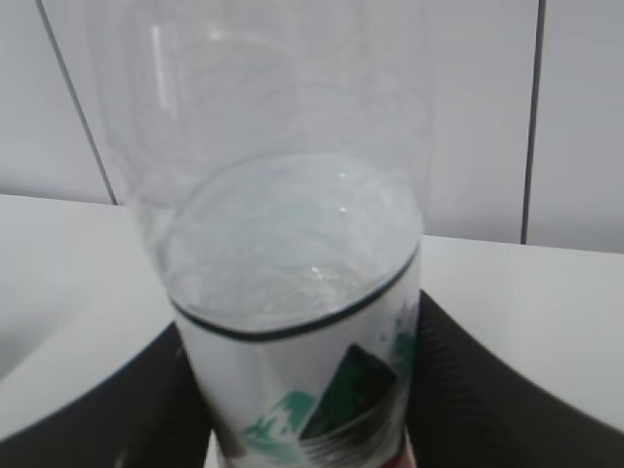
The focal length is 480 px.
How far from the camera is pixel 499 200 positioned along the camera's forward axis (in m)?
0.356

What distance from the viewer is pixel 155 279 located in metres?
0.387

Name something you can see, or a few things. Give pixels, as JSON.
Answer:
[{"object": "bottle", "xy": [292, 195]}, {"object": "water", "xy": [292, 244]}]

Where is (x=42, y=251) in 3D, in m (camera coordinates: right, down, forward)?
(-0.259, 0.033, 0.459)

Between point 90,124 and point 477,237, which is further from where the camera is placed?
point 90,124

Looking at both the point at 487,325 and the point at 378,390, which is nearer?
the point at 378,390

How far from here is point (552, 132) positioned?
0.319 m

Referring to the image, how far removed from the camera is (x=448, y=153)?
0.353 meters

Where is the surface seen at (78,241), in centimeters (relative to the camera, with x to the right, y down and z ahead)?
(-22.8, 2.4, 46.6)

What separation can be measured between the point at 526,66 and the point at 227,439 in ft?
0.963

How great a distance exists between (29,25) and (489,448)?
0.518m

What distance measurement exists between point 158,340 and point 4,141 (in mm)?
566

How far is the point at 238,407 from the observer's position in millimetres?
86

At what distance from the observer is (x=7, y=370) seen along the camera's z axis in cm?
32.0

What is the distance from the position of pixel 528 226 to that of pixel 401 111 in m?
0.128

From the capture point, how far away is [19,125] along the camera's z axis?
52.1 centimetres

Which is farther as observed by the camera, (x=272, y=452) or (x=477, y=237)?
(x=477, y=237)

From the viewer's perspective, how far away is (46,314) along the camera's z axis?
0.368 meters
